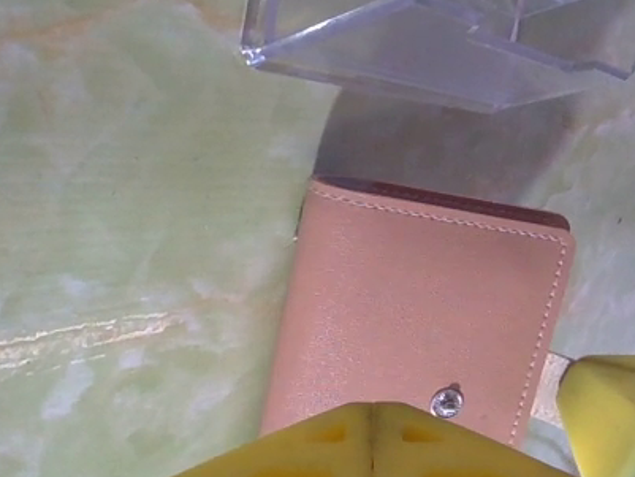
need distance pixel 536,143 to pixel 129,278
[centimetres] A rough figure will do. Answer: 17 centimetres
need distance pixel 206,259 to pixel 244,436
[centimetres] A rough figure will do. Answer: 6 centimetres
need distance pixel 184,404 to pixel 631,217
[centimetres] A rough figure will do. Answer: 27 centimetres
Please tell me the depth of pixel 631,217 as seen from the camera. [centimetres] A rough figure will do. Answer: 33 centimetres
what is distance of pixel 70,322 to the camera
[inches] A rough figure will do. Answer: 5 inches
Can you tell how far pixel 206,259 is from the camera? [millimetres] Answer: 154 millimetres
